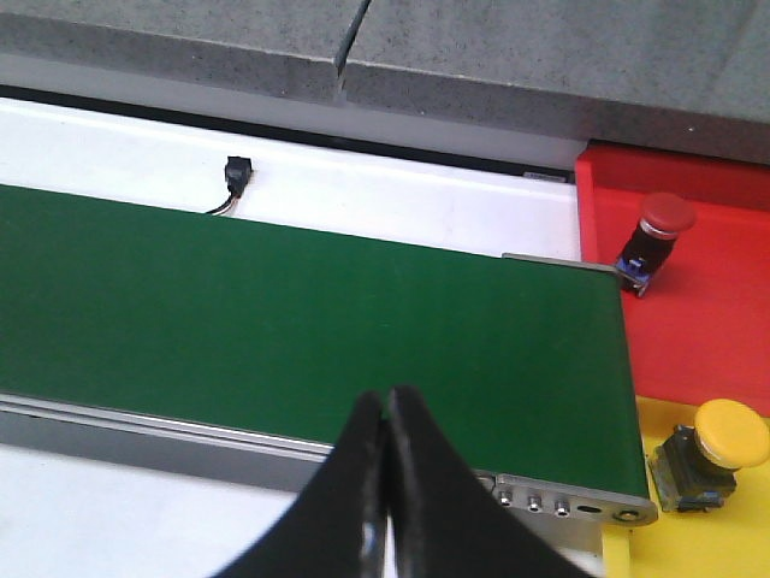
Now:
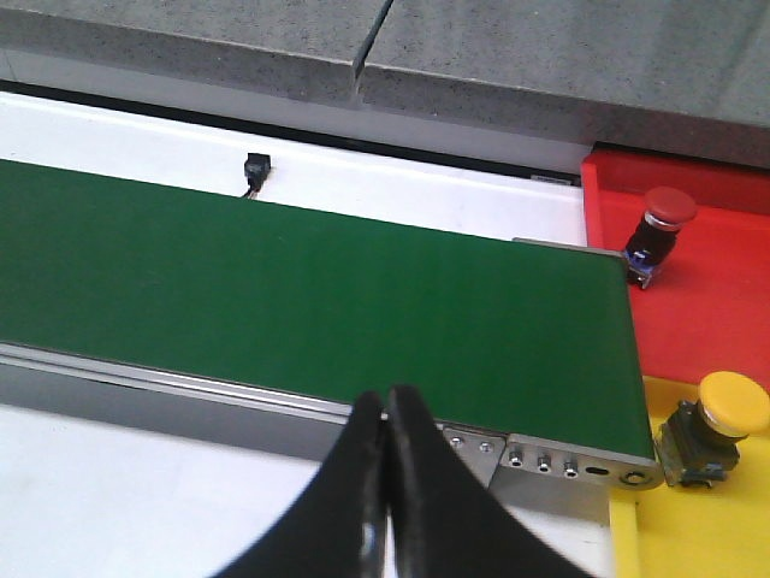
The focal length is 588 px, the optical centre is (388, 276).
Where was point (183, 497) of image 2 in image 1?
[166, 538]
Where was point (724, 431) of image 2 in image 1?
[721, 463]
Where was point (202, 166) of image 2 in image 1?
[181, 171]
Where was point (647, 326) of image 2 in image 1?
[643, 337]
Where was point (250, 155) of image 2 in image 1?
[230, 159]
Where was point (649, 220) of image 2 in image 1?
[645, 228]
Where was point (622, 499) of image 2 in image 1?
[615, 534]
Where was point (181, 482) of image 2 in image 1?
[164, 521]
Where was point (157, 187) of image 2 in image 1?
[129, 206]
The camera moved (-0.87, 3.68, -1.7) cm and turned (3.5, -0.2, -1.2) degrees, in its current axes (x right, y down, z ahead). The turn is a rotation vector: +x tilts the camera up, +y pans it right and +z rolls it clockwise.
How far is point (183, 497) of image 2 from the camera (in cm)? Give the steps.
Match in image 1: (166, 538)
Lens distortion: small
Without the rotation = (166, 538) rotated by (-3.5, 0.2, 1.2) degrees = (156, 577)
Shift in y = 577 - 497 = 80 px
Pixels from centre = 577 - 276 = 301 px
Depth = (focal length · move down - pixels from centre · move ahead) / shift = (588 · 3.68 - 301 · (-1.7)) / 80 = (2163.84 - (-511.7)) / 80 = 2675.54 / 80 = 33.4 cm
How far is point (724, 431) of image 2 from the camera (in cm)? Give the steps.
Match in image 1: (721, 463)
Lens distortion: small
Without the rotation = (721, 463) rotated by (-3.5, 0.2, 1.2) degrees = (727, 511)
Shift in y = 511 - 431 = 80 px
Pixels from centre = 511 - 276 = 235 px
Depth = (focal length · move down - pixels from centre · move ahead) / shift = (588 · 3.68 - 235 · (-1.7)) / 80 = (2163.84 - (-399.5)) / 80 = 2563.34 / 80 = 32.0 cm
